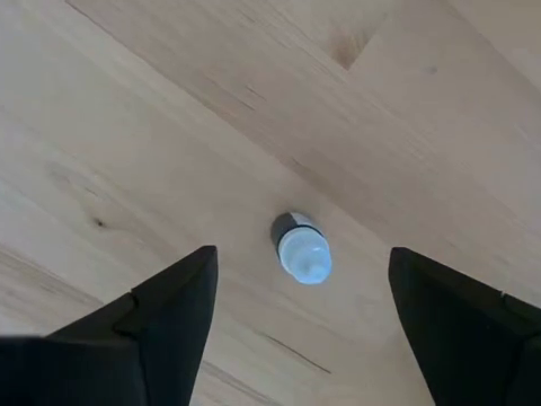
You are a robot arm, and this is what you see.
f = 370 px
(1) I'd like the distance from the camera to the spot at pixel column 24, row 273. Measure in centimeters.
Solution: 15.3 cm
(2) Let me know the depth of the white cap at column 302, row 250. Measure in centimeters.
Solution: 12.5 cm
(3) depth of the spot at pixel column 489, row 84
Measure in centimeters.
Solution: 15.7 cm
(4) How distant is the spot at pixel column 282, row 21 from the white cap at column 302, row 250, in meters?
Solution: 0.090 m
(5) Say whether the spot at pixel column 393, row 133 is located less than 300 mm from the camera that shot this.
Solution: Yes
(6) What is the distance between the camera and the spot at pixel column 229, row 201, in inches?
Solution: 6.1 in
